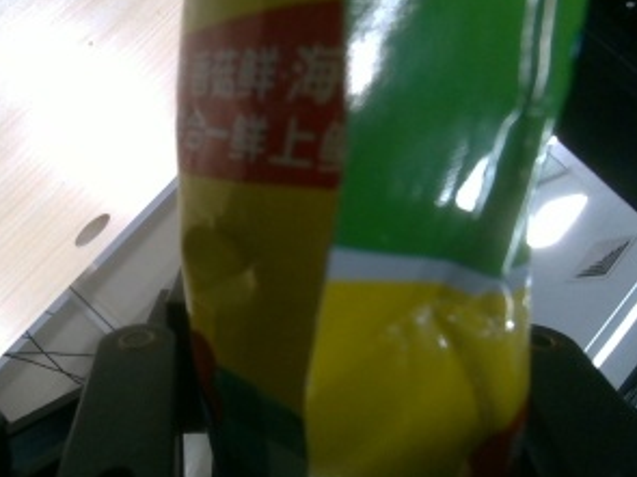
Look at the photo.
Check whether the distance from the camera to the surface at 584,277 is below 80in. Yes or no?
no
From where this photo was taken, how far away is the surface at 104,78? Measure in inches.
The camera is 13.4in from the surface at 104,78.
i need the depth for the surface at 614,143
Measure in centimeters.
167.6cm from the camera.
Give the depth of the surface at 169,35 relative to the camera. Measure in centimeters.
Roughly 36.7cm from the viewpoint.
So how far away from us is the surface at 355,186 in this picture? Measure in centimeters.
The surface at 355,186 sits about 5.2cm away.
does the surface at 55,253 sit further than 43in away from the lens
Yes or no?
no
